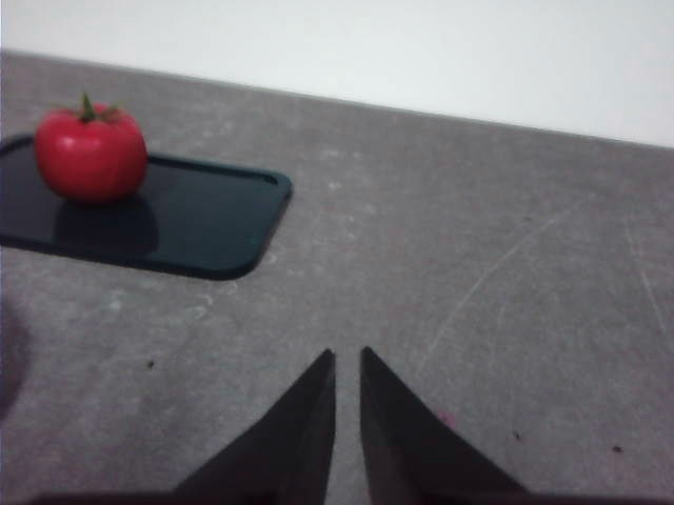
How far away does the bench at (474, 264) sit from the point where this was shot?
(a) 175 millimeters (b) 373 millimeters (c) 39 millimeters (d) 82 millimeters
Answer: (b)
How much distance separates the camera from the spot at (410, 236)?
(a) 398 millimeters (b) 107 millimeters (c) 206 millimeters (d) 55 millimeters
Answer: (a)
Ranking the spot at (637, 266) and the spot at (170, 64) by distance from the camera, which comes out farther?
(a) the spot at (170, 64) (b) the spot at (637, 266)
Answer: (a)
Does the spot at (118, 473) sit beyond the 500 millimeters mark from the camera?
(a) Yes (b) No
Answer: (b)
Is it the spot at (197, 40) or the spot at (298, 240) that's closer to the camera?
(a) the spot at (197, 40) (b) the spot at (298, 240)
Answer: (b)
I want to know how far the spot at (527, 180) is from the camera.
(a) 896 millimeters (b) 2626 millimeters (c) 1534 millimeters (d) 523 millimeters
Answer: (d)
